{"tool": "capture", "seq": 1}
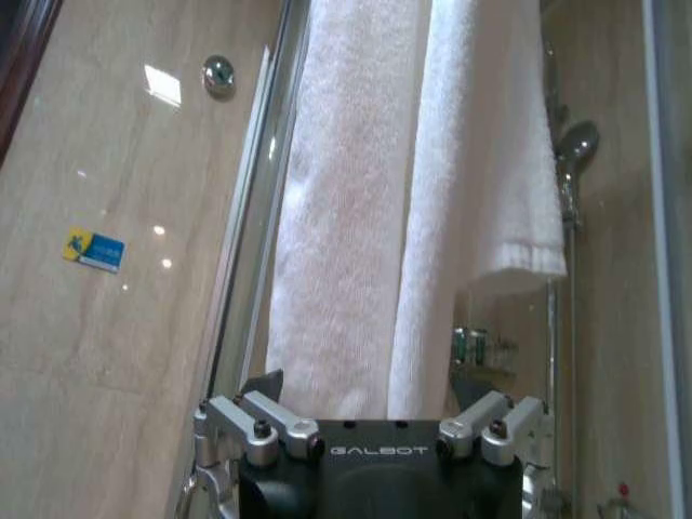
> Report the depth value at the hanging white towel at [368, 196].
280 mm
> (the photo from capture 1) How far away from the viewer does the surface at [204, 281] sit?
946 mm
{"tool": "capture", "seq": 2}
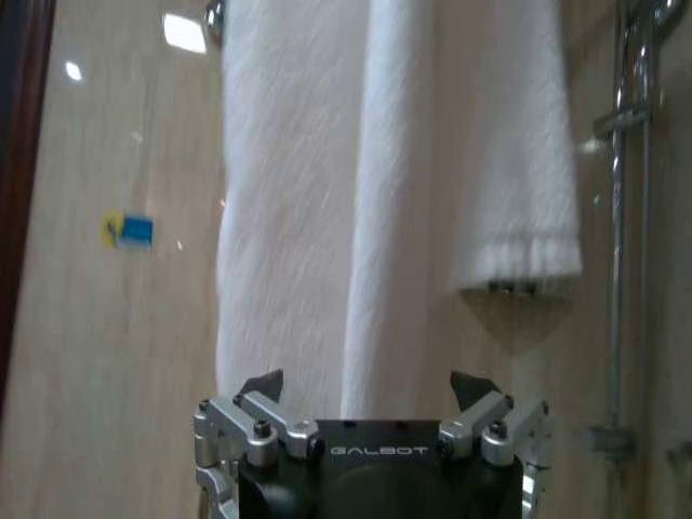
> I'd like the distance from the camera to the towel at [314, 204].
223 mm
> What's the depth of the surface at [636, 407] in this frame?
730 mm
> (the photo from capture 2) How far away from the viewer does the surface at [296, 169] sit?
223 mm
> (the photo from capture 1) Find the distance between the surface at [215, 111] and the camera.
1033 mm
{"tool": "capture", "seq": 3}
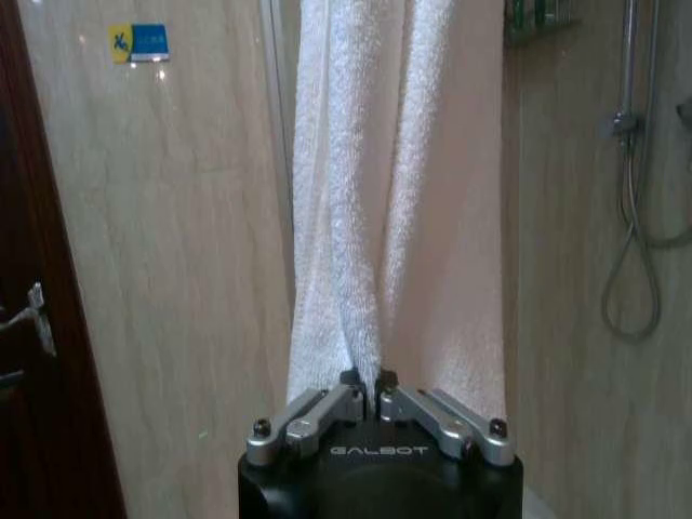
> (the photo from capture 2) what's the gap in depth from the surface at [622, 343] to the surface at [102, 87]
153 mm
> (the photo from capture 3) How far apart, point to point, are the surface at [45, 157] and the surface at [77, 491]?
685 mm
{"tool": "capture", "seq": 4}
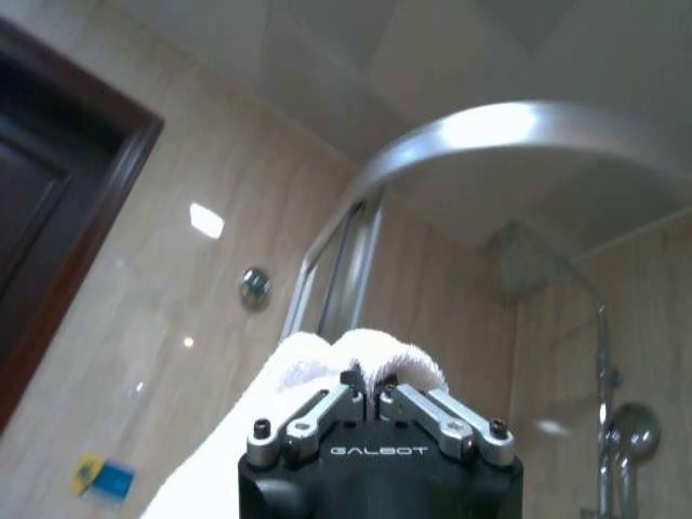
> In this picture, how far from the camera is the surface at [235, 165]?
1131 mm
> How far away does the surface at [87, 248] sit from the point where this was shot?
913 mm
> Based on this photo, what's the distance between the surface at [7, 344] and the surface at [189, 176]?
553 mm
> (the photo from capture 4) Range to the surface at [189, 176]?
1070 mm
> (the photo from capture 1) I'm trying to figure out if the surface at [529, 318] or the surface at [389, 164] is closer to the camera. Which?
The surface at [389, 164]
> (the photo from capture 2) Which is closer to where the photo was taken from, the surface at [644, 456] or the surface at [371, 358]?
The surface at [371, 358]
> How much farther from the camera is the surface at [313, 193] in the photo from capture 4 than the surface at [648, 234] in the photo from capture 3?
337 mm
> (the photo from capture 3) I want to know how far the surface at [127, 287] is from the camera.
874 mm
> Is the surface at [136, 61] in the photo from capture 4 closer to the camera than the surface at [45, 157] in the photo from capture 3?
No
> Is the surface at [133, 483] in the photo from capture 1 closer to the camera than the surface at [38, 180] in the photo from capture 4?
Yes
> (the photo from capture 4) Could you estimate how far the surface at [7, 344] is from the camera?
897 mm
